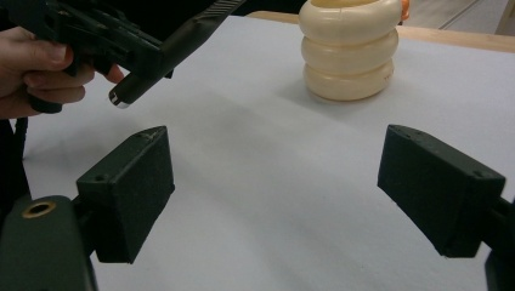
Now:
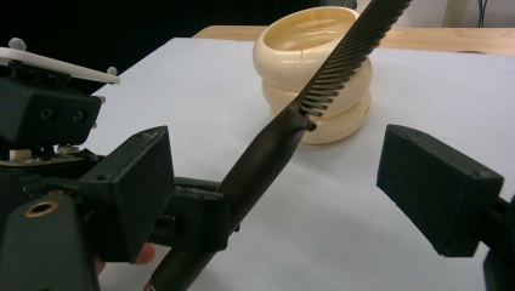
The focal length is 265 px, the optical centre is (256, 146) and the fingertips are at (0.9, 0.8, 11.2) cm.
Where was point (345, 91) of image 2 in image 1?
[370, 52]
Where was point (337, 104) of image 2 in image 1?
[360, 63]
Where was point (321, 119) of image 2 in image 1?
[345, 76]
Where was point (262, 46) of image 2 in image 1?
[309, 5]
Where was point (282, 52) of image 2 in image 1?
[324, 10]
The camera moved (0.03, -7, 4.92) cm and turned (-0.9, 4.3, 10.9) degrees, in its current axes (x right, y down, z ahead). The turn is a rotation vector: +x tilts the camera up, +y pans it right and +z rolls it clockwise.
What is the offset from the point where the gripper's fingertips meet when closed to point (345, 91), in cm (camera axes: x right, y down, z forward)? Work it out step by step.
Same point in image 1: (370, 52)
Lens distortion: small
Corrected for the turn = (370, 52) rotated by (0.9, -4.3, -10.9) degrees = (328, 32)
Parallax in y = 32 − 91 = -59 px
Pixels from centre = 32 − 146 = -114 px
Depth = (focal length × move down − pixels from centre × move ahead) ÷ parallax = (265 × (-7) − (-114) × 4.92) ÷ (-59) = (-1855 − (-560.88)) ÷ (-59) = -1294.12 ÷ (-59) = 21.9 cm
Right of the camera = (x − centre x) × depth ÷ focal length = (345 − 256) × 21.9 ÷ 265 = 7.4 cm
Down from the camera = (y − centre y) × depth ÷ focal length = (91 − 146) × 21.9 ÷ 265 = -4.5 cm
From the fingertips = (right, down, depth) − fingertips = (7.4, -4.5, 21.9) − (0.9, 0.8, 11.2) = (6.5, -5.3, 10.7) cm
Is that point where the fingertips would close? no
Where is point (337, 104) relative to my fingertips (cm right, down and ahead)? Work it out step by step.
Same point in image 1: (360, 63)
Lens distortion: small
Corrected for the turn = (360, 63) rotated by (0.9, -4.3, -10.9) degrees = (321, 44)
Parallax in y = 44 − 104 = -60 px
Pixels from centre = 44 − 146 = -102 px
Depth = (focal length × move down − pixels from centre × move ahead) ÷ parallax = (265 × (-7) − (-102) × 4.92) ÷ (-60) = (-1855 − (-501.84)) ÷ (-60) = -1353.16 ÷ (-60) = 22.6 cm
Right of the camera = (x − centre x) × depth ÷ focal length = (337 − 256) × 22.6 ÷ 265 = 6.9 cm
Down from the camera = (y − centre y) × depth ÷ focal length = (104 − 146) × 22.6 ÷ 265 = -3.6 cm
From the fingertips = (right, down, depth) − fingertips = (6.9, -3.6, 22.6) − (0.9, 0.8, 11.2) = (6.0, -4.4, 11.4) cm
Is that point where the fingertips would close? no
